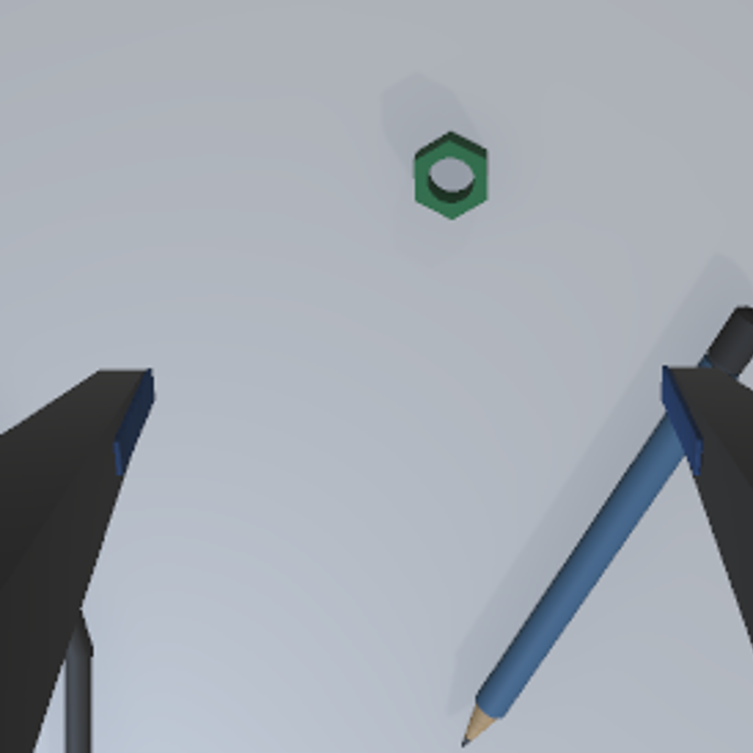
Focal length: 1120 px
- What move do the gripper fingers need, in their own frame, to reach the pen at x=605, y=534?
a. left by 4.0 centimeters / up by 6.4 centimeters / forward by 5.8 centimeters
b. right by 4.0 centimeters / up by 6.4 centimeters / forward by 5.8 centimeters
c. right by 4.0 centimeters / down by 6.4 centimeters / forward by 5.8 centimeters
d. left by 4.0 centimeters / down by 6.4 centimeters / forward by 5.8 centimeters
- c
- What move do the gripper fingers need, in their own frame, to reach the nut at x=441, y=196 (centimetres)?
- right by 0.6 centimeters / up by 0.4 centimeters / forward by 6.4 centimeters
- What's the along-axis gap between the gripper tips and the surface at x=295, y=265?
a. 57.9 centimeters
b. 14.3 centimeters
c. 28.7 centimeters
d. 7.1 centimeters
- d
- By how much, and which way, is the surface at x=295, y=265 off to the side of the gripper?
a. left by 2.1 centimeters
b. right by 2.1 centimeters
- a
